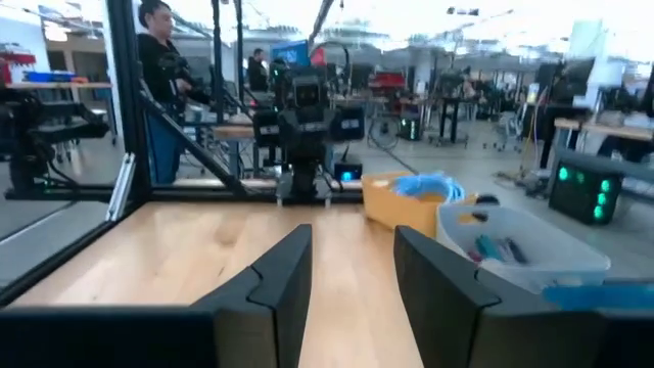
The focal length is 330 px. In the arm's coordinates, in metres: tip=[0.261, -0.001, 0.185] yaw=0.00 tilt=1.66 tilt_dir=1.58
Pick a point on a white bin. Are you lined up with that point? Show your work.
White bin: pixel (550, 251)
Spot straight below the gripper: below the image
Gap right in the image ≈ 0.288 m
Gap up in the image ≈ 0.300 m
Image right, in the arm's axes = (cos(yaw), sin(yaw)) = (cos(0.00), sin(0.00)) = (1.000, 0.000)
Image up, in the arm's axes = (-sin(yaw), cos(yaw)) = (0.000, 1.000)
Move = gap right * image right + gap up * image up = 0.288 * (1.000, 0.000) + 0.300 * (0.000, 1.000) = (0.288, 0.300) m
New position = tip + move = (0.261, -0.001) + (0.288, 0.300) = (0.549, 0.299) m
Length of the move = sqrt(0.288^2 + 0.300^2) = 0.416 m
Lined up (within 0.02 m)? 0.416 >= 0.02, so no
